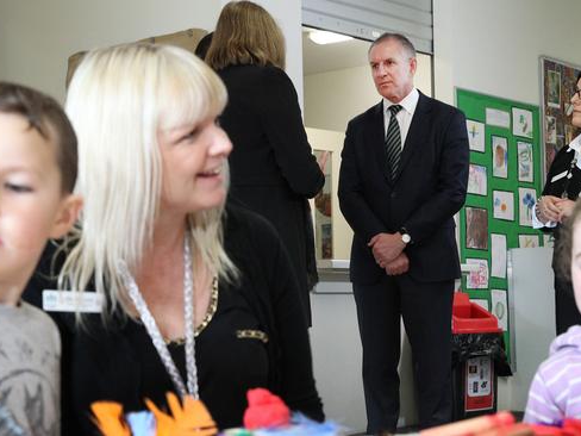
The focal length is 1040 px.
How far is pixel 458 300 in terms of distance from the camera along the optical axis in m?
5.70

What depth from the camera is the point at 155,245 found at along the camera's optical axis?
4.75 feet

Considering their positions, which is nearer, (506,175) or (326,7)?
(326,7)

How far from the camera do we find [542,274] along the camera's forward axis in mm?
6203

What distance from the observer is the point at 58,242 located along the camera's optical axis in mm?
1448

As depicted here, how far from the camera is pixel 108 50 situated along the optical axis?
1.41m

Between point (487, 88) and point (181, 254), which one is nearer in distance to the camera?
point (181, 254)

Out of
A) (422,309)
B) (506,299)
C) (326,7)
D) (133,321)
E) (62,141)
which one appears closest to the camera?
(62,141)

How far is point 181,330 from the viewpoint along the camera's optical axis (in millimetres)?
1405

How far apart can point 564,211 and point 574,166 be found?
0.26m

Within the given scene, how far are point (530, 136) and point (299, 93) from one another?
243cm

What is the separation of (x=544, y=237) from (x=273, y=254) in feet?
18.6

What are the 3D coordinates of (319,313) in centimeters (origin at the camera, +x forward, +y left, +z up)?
(495, -14, -46)

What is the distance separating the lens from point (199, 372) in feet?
4.54

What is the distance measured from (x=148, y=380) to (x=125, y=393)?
3 centimetres

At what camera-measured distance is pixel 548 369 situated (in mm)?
1529

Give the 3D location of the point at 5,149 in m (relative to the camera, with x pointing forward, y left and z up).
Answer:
(1.01, 0.28, 0.07)

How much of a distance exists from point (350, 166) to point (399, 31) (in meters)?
1.92

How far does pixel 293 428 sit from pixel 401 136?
342 cm

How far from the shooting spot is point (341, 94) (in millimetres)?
8235

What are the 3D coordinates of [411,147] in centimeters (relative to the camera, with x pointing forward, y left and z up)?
(414, -48, 28)

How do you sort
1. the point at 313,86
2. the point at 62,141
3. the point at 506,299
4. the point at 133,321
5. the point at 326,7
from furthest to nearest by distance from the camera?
the point at 313,86 → the point at 506,299 → the point at 326,7 → the point at 133,321 → the point at 62,141

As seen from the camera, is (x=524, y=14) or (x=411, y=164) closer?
(x=411, y=164)
